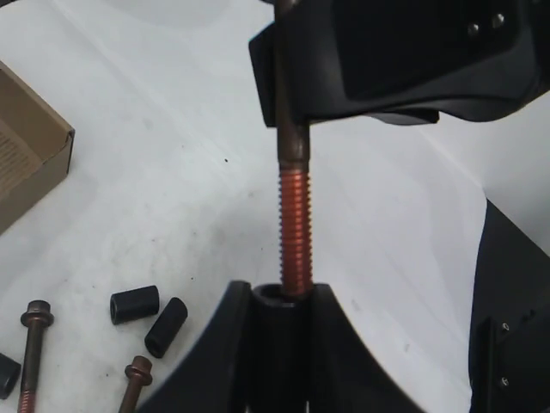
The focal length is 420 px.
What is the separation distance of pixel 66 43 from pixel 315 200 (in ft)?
0.840

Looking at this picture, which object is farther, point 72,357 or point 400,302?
point 400,302

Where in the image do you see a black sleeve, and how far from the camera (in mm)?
(277,326), 100 mm

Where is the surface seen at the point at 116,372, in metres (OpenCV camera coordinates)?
(-0.091, 0.106, 0.246)

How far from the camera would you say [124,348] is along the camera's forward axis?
256mm

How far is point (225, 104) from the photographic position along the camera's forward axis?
1.347 ft

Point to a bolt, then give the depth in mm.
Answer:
(295, 215), 103 mm

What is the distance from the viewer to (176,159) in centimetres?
35.1

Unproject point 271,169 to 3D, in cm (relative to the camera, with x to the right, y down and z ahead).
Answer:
(-0.4, -1.7, 39.0)

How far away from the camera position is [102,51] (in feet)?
1.232

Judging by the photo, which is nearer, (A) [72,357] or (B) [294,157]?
(B) [294,157]

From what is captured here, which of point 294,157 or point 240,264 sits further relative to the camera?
point 240,264

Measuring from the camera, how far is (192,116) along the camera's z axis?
15.14 inches

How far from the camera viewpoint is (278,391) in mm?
100

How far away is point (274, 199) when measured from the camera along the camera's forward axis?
37.3 centimetres

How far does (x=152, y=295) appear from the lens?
26.5cm

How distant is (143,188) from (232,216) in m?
0.073

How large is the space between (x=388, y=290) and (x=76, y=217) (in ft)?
0.863

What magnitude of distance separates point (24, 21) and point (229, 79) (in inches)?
7.14
